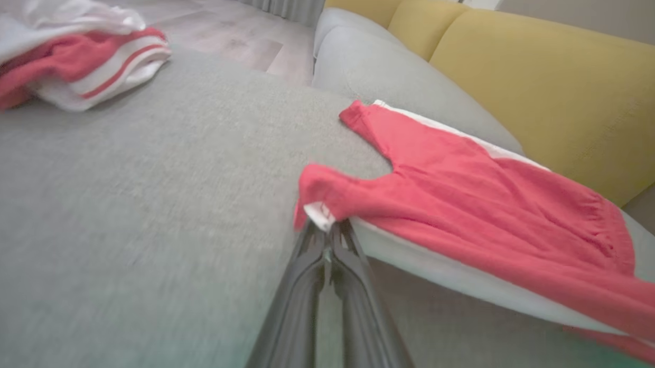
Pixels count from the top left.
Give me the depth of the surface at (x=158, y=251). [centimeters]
12.3
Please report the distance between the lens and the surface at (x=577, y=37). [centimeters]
72.2
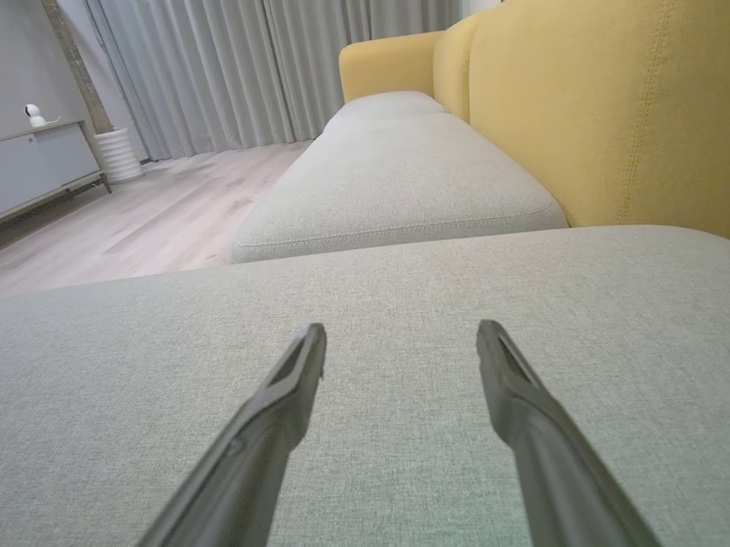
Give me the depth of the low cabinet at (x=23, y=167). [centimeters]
216.5
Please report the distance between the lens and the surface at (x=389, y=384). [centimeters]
21.8
